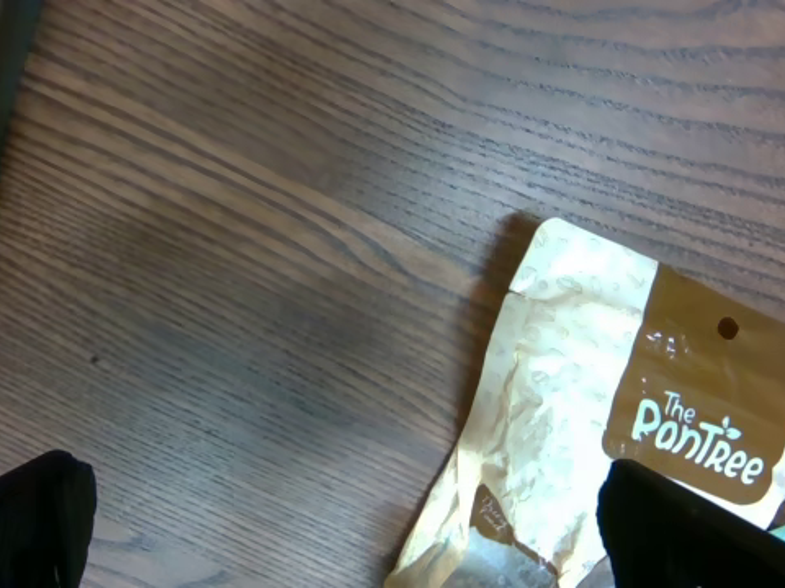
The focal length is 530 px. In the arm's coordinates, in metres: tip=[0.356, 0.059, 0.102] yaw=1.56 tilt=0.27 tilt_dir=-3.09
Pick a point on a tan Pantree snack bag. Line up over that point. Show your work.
Tan Pantree snack bag: at (645, 373)
Where the gripper would land: (343, 329)
Error right in the image ≈ 0.099 m
Error up in the image ≈ -0.004 m
Image right, in the arm's axes = (cos(yaw), sin(yaw)) = (cos(1.56), sin(1.56)) = (0.011, 1.000)
Image up, in the arm's axes = (-sin(yaw), cos(yaw)) = (-1.000, 0.011)
Move = error right * image right + error up * image up = 0.099 * (0.011, 1.000) + (-0.004) * (-1.000, 0.011) = (0.005, 0.099) m
Goal = tip + move = (0.356, 0.059) + (0.005, 0.099) = (0.361, 0.158) m
Length of the move = sqrt(0.005^2 + 0.099^2) = 0.099 m
Lined up before moving (within 0.02 m)? 0.099 >= 0.02, so no
